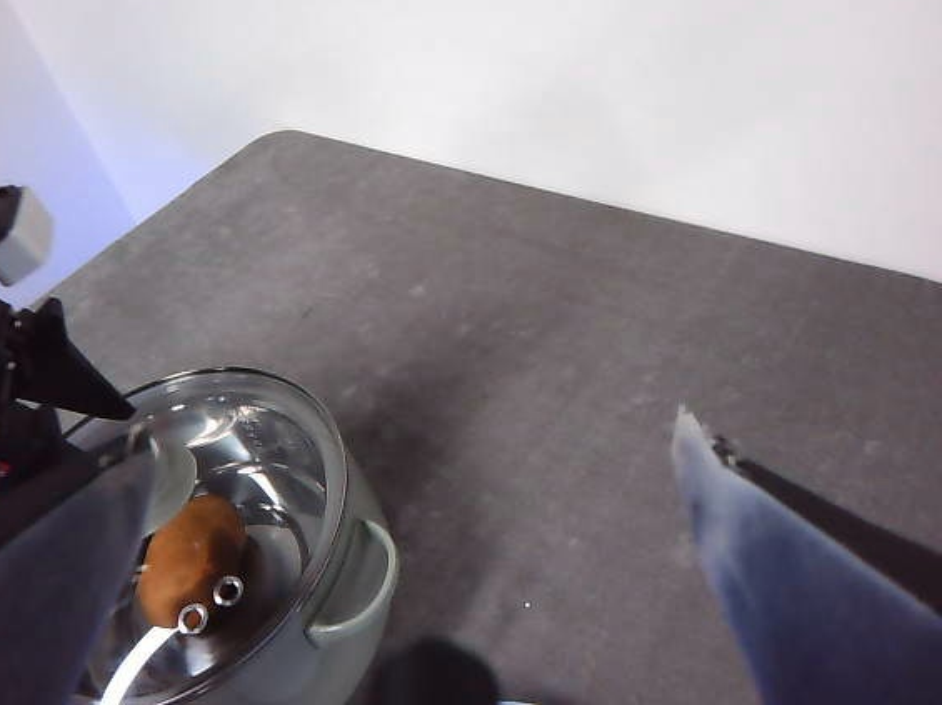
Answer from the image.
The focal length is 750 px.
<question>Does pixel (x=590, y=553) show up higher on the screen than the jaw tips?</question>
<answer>No.</answer>
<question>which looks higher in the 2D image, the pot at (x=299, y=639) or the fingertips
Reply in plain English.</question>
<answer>The fingertips are higher in the 2D image.</answer>
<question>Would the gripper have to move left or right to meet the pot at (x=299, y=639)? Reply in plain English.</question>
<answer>Left, judging by the image.</answer>
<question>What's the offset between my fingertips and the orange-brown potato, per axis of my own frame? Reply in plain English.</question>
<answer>You'd move 0.143 m left, 0.250 m down and 0.282 m forward.</answer>
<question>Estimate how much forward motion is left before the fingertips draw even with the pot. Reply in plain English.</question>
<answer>About 0.203 m along the axis.</answer>
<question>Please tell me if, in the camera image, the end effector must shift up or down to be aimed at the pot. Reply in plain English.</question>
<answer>Go down to aim at the pot.</answer>
